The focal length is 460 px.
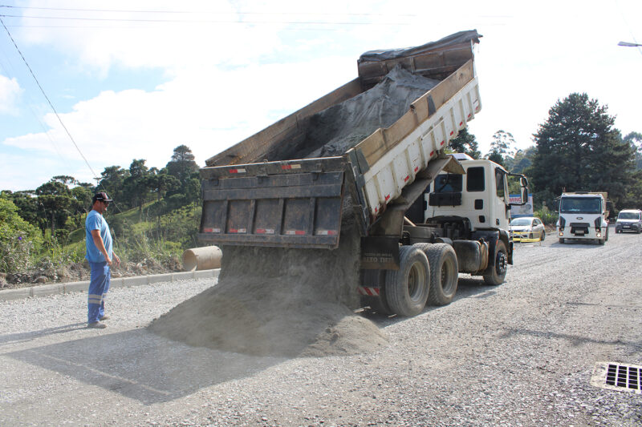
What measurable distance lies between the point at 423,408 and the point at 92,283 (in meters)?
5.04

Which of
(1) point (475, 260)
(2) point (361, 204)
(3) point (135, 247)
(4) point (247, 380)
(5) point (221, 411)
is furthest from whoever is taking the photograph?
(3) point (135, 247)

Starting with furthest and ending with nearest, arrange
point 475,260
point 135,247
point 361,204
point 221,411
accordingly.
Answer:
1. point 135,247
2. point 475,260
3. point 361,204
4. point 221,411

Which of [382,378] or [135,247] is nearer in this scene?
[382,378]

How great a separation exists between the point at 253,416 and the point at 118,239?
9.89m

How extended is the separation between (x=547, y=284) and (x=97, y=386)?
8894 millimetres

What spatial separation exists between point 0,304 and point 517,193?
11063mm

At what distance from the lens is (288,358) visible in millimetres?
4855

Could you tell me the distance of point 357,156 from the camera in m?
5.88

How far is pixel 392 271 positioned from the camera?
22.1 ft

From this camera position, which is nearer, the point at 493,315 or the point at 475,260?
the point at 493,315

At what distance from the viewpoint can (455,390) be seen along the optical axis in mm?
3924

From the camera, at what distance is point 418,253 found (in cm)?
718

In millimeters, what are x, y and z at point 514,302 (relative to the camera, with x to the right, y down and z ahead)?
(3341, 1542, 7988)

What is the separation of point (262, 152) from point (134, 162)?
42.7m

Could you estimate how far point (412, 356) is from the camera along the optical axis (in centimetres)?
493

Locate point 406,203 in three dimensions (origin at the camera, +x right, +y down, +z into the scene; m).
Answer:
(1.30, -0.15, 7.05)

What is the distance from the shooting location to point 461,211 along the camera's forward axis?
1051 cm

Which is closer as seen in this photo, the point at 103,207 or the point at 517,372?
the point at 517,372

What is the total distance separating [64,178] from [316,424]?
152ft

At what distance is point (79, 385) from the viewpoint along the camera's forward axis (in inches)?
163

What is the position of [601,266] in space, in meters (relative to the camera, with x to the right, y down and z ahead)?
(7.91, 1.49, 13.02)

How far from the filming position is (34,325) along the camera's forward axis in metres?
6.54
